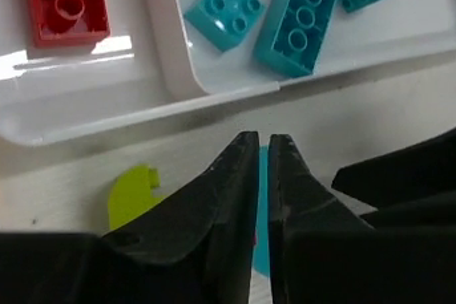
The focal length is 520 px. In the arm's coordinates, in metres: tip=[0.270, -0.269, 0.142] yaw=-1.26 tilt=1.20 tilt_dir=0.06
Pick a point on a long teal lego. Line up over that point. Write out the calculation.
Long teal lego: pixel (290, 41)
Going straight down, the gripper lands at: (155, 171)
Offset right in the picture ≈ 0.082 m
Offset up in the picture ≈ 0.081 m
Picture right, in the arm's axes = (cos(yaw), sin(yaw)) = (cos(-1.26), sin(-1.26)) = (0.306, -0.952)
Picture up, in the arm's axes = (-sin(yaw), cos(yaw)) = (0.952, 0.306)
Move = offset right × picture right + offset up × picture up = 0.082 × (0.306, -0.952) + 0.081 × (0.952, 0.306) = (0.102, -0.053) m
Target = tip + move = (0.270, -0.269) + (0.102, -0.053) = (0.372, -0.322) m
Length of the move = √(0.102² + (-0.053)²) = 0.115 m
Lined up to begin with (within 0.02 m)? 0.115 ≥ 0.02, so no
